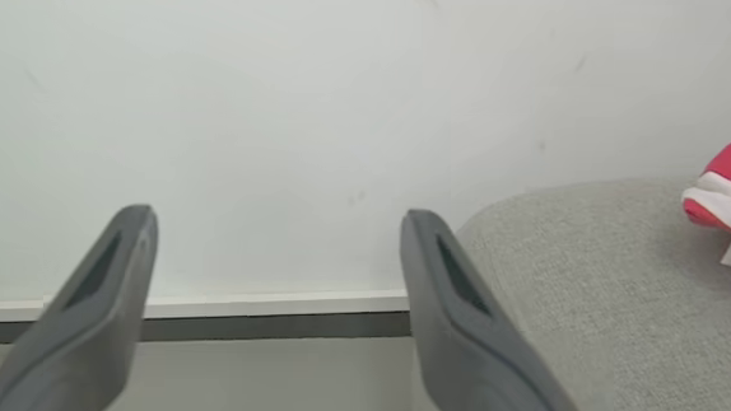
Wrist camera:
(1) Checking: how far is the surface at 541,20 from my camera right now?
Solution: Roughly 65.1 cm.
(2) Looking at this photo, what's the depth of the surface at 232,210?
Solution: It's roughly 74.1 cm from the lens.
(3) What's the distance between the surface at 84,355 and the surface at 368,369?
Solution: Around 73.9 cm, point to point.
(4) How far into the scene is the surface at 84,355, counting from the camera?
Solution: About 7.9 cm.
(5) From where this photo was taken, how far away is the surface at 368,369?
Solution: It's roughly 79.3 cm from the lens.
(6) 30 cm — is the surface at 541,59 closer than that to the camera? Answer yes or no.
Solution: No
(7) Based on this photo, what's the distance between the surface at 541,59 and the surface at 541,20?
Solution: About 4.0 cm.
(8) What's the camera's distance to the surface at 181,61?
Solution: It's 64.7 cm away.
